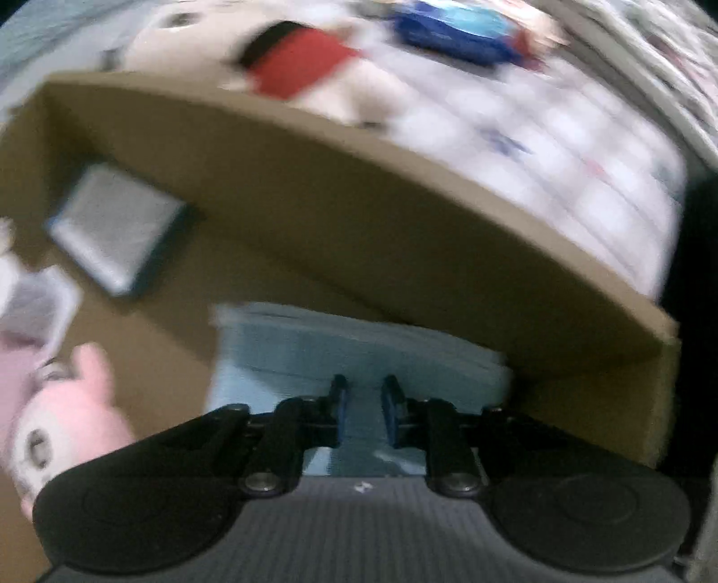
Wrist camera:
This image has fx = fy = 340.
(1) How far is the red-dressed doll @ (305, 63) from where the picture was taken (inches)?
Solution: 6.0 in.
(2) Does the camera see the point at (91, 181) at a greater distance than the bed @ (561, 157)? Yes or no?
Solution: No.
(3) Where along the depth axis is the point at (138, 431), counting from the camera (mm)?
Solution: 154 mm.
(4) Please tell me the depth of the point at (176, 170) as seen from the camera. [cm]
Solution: 14.5 cm.
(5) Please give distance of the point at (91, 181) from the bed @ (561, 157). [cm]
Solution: 37.1 cm.
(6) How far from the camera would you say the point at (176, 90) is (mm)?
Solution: 90 mm.
